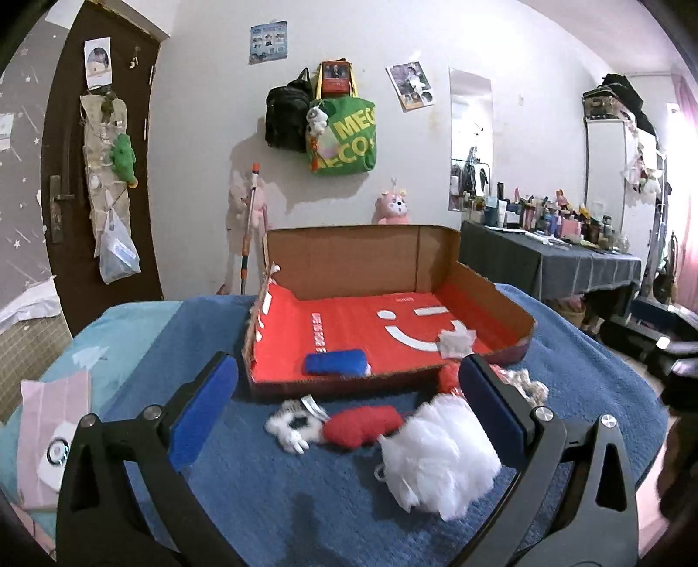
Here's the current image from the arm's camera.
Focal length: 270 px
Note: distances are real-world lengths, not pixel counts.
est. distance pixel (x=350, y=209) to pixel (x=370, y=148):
34.4 centimeters.
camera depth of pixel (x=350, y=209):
137.6 centimeters.
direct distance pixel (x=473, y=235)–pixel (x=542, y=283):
54.2 centimeters.
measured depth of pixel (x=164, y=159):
115.8 centimeters.
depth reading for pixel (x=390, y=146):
127.1 centimeters.
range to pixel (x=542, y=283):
84.9 centimeters.
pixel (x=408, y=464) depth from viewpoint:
15.6 centimeters.
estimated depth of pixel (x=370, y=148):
115.0 centimeters.
